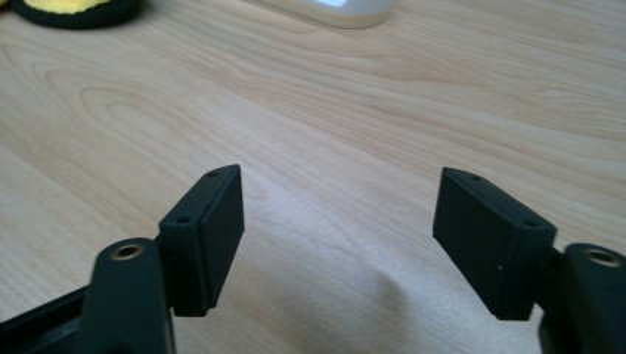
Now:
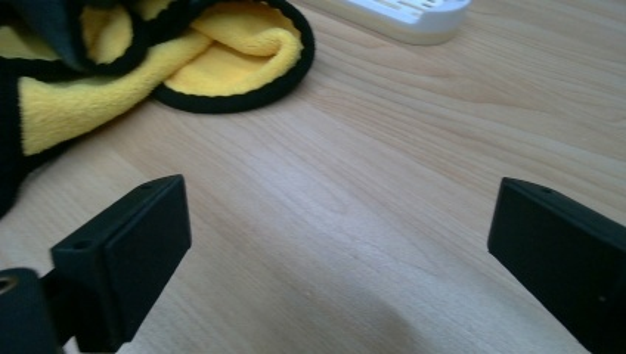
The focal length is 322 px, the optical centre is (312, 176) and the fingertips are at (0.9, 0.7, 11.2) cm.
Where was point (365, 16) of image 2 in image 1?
[295, 3]
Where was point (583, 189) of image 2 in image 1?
[510, 157]
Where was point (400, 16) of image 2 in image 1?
[328, 1]
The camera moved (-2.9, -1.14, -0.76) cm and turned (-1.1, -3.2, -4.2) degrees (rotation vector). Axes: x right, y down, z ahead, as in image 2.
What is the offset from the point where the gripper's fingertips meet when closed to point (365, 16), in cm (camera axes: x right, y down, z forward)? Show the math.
Match in image 1: (295, 3)
Lens distortion: small
Without the rotation = (295, 3) rotated by (1.1, 3.2, 4.2) degrees = (326, -5)
Shift in x = 326 − 365 = -39 px
Pixels from centre = 326 − 312 = 14 px
Depth = (focal length × move right − pixels from centre × move ahead) / shift = (322 × (-2.9) − 14 × (-0.76)) / (-39) = (-933.8 − (-10.64)) / (-39) = -923.16 / (-39) = 23.7 cm
Right of the camera = (x − centre x) × depth / focal length = (365 − 312) × 23.7 / 322 = 3.9 cm
Down from the camera = (y − centre y) × depth / focal length = (16 − 176) × 23.7 / 322 = -11.8 cm
Offset = (right, down, depth) − fingertips = (3.9, -11.8, 23.7) − (0.9, 0.7, 11.2) = (3.0, -12.5, 12.5) cm
Between the fingers? no
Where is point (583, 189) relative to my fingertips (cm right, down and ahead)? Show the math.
Match in image 1: (510, 157)
Lens distortion: small
Without the rotation = (510, 157) rotated by (1.1, 3.2, 4.2) degrees = (537, 166)
Shift in x = 537 − 583 = -46 px
Pixels from centre = 537 − 312 = 225 px
Depth = (focal length × move right − pixels from centre × move ahead) / shift = (322 × (-2.9) − 225 × (-0.76)) / (-46) = (-933.8 − (-171)) / (-46) = -762.8 / (-46) = 16.6 cm
Right of the camera ≈ 14.2 cm
Down from the camera ≈ 0.7 cm
Offset = (right, down, depth) − fingertips = (14.2, 0.7, 16.6) − (0.9, 0.7, 11.2) = (13.3, 0.0, 5.4) cm
Between the fingers? no
